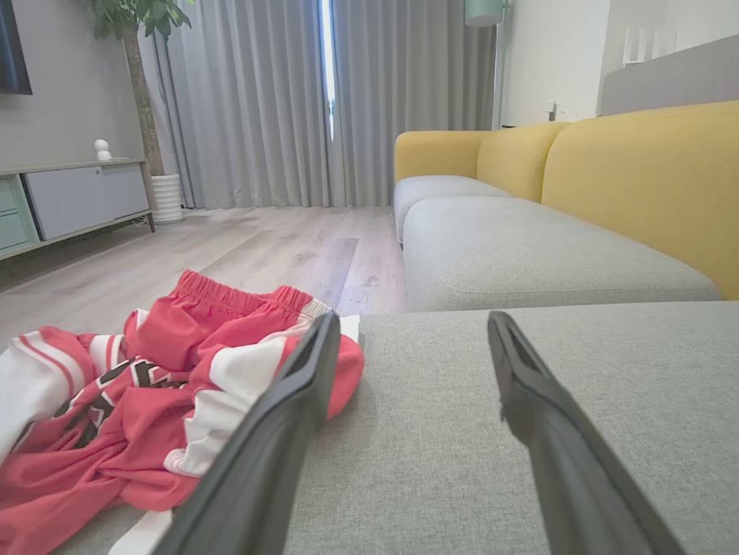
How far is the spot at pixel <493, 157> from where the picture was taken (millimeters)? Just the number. 2304
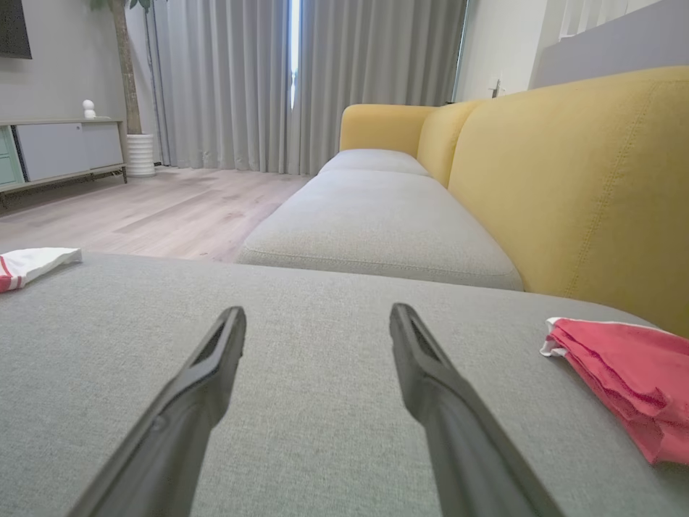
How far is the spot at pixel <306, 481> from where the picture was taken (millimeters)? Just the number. 197
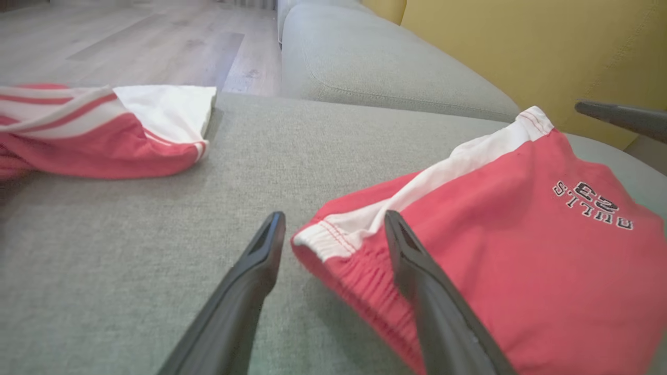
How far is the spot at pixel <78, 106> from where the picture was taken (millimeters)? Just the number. 125
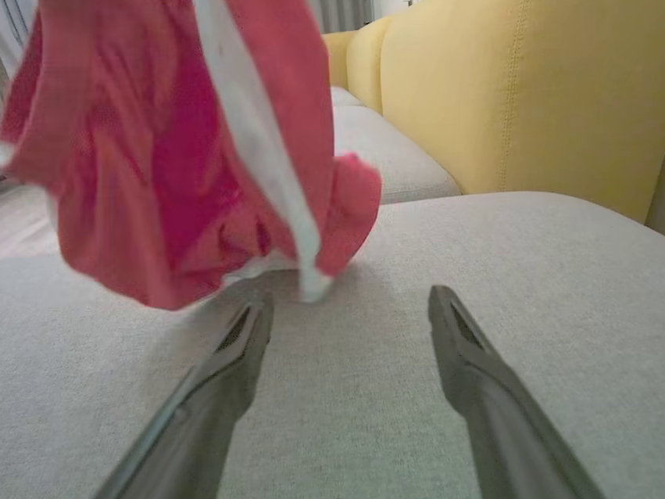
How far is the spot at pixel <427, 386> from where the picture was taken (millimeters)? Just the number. 219
